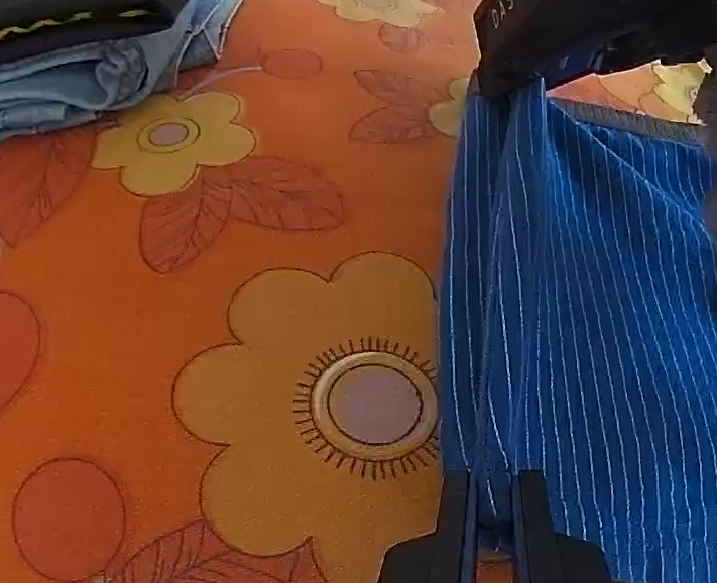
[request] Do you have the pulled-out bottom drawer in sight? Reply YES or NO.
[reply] NO
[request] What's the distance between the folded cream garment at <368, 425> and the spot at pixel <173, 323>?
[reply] I'd need a view that shows the folded cream garment, and this one doesn't.
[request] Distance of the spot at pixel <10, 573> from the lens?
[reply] It's 124 mm away.
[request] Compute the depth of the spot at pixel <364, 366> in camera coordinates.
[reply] 171 mm or so.
